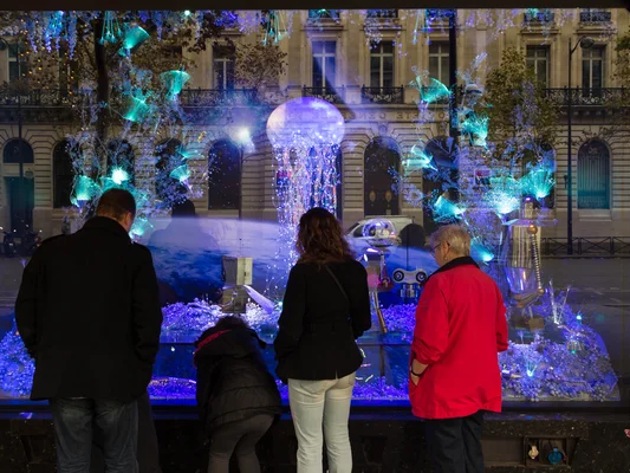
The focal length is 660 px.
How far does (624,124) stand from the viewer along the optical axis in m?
4.71

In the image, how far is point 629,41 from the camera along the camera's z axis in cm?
459

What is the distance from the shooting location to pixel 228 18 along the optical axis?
5196 millimetres

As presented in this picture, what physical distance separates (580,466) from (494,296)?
155 cm

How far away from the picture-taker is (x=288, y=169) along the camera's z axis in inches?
218

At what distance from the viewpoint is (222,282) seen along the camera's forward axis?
5.47m

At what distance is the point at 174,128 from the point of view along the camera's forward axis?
18.2 ft

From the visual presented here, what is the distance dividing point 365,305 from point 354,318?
0.10 m

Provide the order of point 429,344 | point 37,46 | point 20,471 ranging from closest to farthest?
point 429,344 < point 20,471 < point 37,46

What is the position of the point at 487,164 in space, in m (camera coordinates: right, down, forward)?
(1.43, -0.59, 5.48)

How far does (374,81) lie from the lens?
551 cm

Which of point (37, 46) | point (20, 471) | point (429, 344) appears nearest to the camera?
point (429, 344)

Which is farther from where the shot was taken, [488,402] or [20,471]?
[20,471]

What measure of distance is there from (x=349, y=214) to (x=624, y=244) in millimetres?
2048

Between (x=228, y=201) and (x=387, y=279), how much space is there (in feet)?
4.79

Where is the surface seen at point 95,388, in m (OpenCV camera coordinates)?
(-1.01, 0.70, 3.05)

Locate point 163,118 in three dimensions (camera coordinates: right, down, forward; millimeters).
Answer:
(-1268, -986, 5549)

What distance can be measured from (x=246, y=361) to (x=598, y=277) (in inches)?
114

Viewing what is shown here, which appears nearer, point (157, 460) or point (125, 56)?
point (157, 460)

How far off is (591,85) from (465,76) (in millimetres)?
971

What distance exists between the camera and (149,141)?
5.54m

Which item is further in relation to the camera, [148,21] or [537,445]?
[148,21]

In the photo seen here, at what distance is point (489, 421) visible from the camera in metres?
4.33
